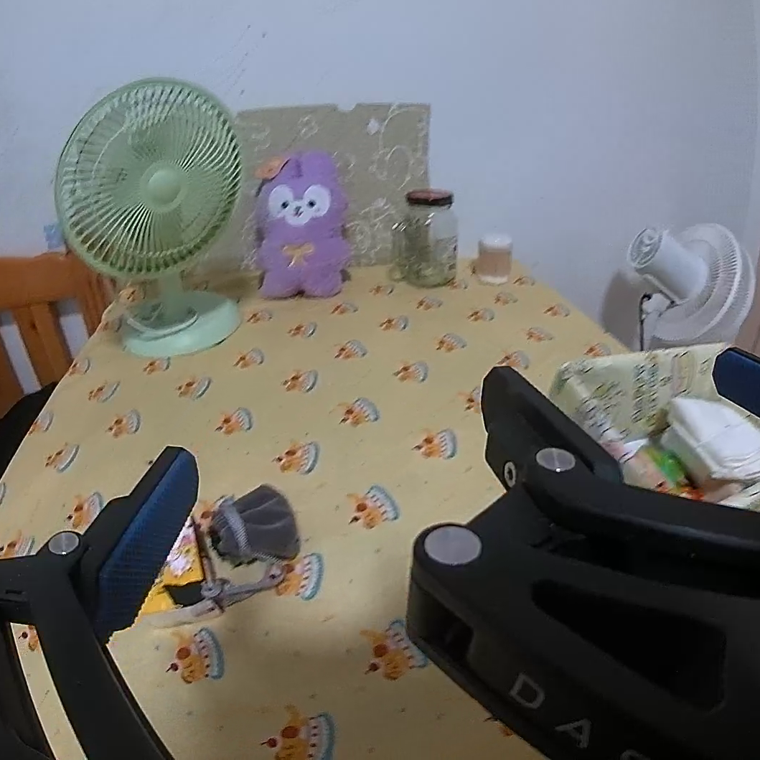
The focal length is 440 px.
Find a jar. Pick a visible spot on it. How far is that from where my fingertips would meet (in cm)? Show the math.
Where the fingertips would meet: pixel (363, 444), depth ≈ 13.1 cm
Jar: pixel (425, 240), depth ≈ 65.1 cm
Ahead = object depth − fingertip depth = 65.1 − 13.1 = 52.0 cm
Right of the fingertips ≈ 9.1 cm
Down from the fingertips ≈ -16.9 cm
Total distance = √(ahead² + right² + down²) = √(52.0² + 9.1² + (-16.9)²) = 55.4 cm
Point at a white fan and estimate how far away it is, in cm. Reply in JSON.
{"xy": [700, 269], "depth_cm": 68.1}
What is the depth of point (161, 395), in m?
0.44
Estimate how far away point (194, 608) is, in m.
0.21
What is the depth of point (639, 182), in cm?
78.5
